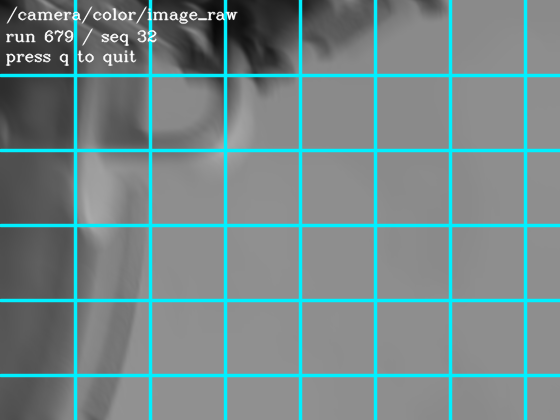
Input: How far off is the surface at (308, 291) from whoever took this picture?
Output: Around 50.3 cm
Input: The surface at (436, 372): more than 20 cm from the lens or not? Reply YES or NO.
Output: YES
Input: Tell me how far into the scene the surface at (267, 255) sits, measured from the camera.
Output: Around 50.5 cm
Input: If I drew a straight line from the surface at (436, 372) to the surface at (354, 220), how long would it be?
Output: Around 13.4 cm
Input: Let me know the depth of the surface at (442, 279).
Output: Around 50.6 cm
